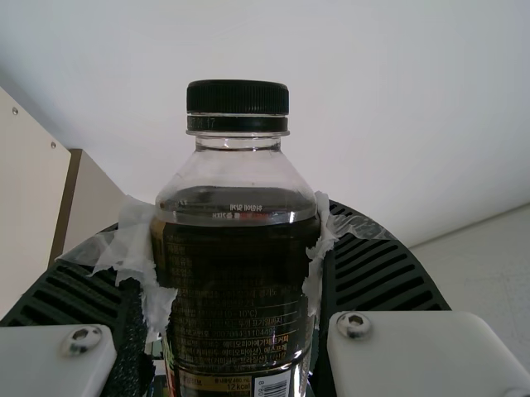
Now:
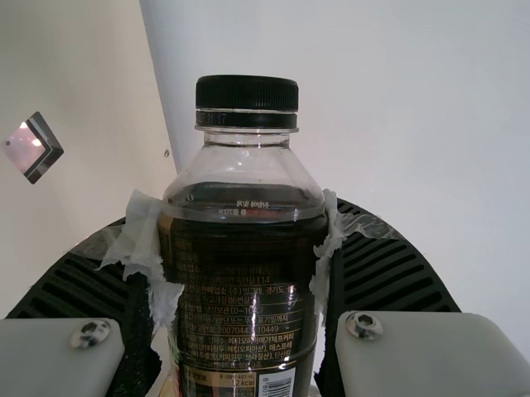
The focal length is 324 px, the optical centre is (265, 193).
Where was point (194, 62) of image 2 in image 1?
out of view
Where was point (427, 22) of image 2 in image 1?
out of view
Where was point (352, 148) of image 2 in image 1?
out of view
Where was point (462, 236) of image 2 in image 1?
[350, 13]
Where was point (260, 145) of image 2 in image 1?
moved
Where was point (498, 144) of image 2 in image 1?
out of view
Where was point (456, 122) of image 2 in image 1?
out of view
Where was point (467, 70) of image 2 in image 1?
out of view
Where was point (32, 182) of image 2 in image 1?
out of view
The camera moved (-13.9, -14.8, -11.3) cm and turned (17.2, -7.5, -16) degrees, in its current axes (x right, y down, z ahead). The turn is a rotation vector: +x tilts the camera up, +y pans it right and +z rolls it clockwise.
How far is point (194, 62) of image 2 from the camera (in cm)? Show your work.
Match in image 1: out of view, so can't triangulate
Depth ~ 50.7 cm
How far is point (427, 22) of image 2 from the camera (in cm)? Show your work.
Match in image 1: out of view, so can't triangulate
Depth ~ 37.3 cm
